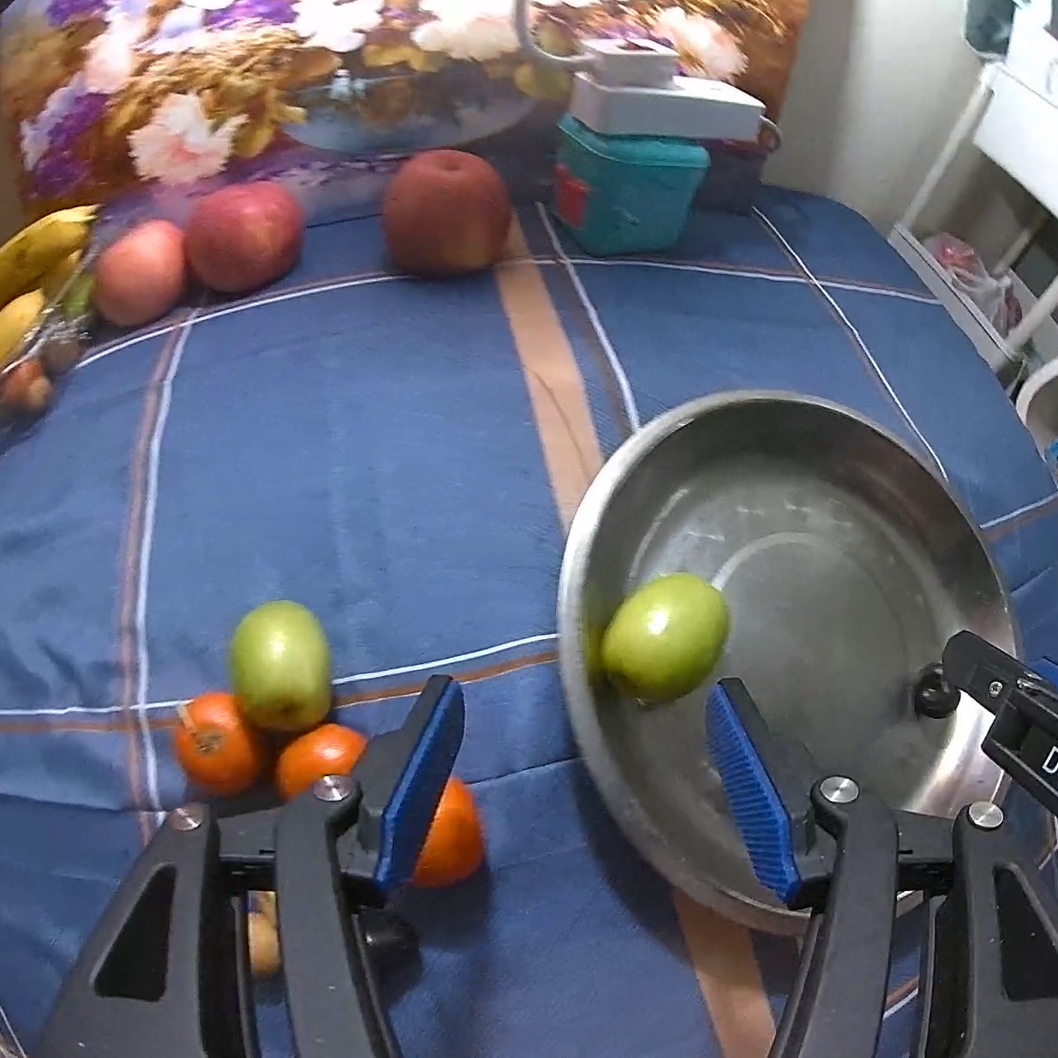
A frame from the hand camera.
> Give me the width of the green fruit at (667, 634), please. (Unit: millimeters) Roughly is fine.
38
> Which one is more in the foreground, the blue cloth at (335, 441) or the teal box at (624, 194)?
blue cloth
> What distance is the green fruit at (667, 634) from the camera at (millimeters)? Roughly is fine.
167
